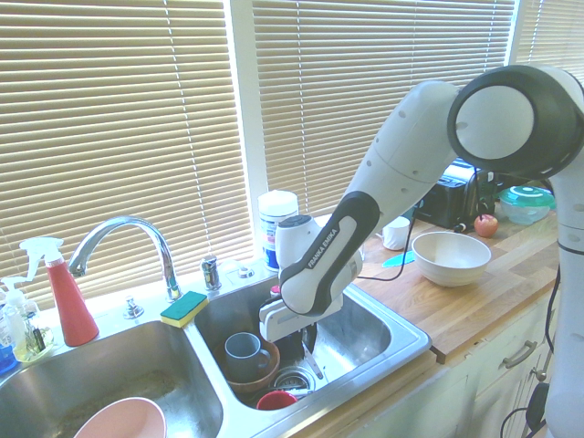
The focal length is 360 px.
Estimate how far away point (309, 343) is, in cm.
83.8
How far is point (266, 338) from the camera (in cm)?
75.9
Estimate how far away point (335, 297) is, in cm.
63.2
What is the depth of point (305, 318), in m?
0.796
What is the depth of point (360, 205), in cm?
51.3
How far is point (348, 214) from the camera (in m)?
0.523
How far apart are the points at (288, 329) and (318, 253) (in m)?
0.288
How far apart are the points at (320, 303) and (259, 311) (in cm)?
19.4
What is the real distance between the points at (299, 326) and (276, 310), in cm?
8.1
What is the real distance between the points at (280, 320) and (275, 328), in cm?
1.9
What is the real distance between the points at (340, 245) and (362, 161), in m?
0.130
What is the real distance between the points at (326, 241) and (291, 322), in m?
0.299
